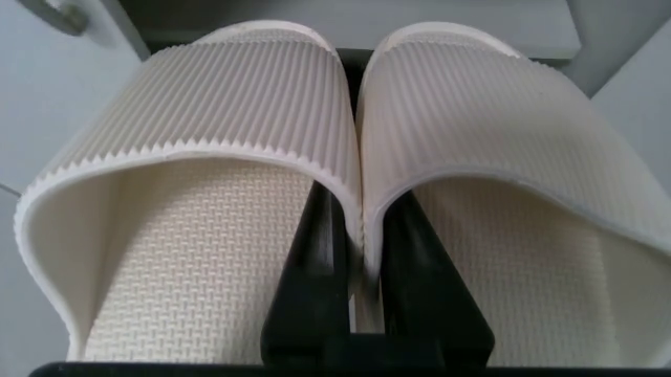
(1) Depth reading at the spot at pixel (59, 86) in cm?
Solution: I'd say 24.2 cm.
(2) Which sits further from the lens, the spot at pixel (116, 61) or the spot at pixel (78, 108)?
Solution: I think the spot at pixel (78, 108).
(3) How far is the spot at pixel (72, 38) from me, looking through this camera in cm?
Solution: 20.2 cm.
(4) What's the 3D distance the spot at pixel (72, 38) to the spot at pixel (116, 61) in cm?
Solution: Just about 2.4 cm.
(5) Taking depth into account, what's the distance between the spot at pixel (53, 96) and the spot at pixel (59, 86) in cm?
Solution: It's about 1.7 cm.
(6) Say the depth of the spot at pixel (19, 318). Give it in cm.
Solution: I'd say 80.0 cm.
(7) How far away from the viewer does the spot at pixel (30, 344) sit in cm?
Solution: Somewhere near 77.8 cm.
